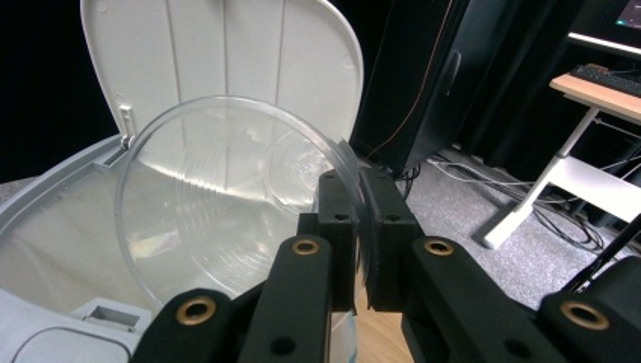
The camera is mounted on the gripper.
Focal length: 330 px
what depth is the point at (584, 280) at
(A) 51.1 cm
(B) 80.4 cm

B

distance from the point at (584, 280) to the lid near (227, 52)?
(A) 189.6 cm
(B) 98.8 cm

B

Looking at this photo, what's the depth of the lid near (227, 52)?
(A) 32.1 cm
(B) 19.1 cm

B

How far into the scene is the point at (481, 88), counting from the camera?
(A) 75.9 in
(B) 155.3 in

A

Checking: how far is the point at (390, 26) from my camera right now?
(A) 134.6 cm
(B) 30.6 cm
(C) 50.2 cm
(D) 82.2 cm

A

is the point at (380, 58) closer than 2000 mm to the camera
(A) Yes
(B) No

A

